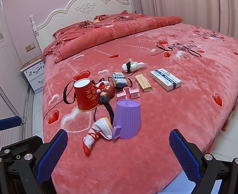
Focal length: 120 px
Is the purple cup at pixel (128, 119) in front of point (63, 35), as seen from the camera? yes
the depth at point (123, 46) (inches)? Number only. 32.2
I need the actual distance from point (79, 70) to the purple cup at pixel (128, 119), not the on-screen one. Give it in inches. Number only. 18.2
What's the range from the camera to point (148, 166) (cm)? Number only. 21.6
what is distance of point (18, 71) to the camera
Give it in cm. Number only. 132.0
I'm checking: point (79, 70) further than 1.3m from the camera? no
